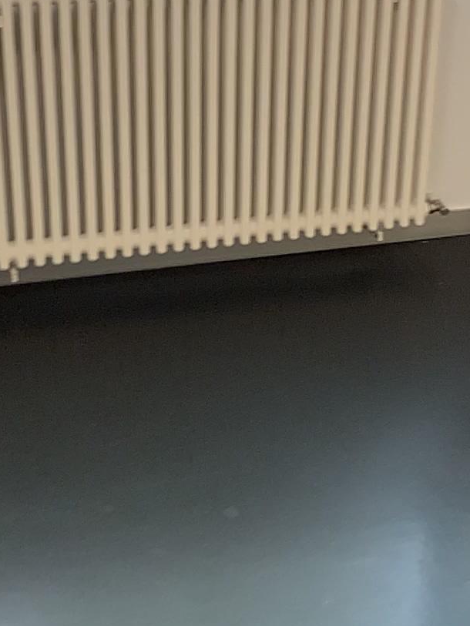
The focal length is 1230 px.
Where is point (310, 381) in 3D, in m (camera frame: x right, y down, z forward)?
(0.18, 0.16, 2.92)

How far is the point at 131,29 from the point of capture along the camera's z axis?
2973 mm

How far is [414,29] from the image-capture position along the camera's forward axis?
3.17 m

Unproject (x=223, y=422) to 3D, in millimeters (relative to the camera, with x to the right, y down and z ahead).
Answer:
(-26, 238, 2766)

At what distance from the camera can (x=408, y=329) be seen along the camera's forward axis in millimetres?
3137

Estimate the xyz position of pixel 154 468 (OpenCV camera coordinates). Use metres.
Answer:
(-0.17, 0.32, 2.61)

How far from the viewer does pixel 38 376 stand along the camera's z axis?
2915mm

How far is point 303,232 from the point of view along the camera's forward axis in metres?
3.38

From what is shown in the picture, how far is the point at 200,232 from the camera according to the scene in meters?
3.29

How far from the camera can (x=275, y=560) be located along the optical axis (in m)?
2.36

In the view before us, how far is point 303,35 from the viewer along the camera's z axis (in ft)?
10.1

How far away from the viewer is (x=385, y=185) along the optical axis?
338cm
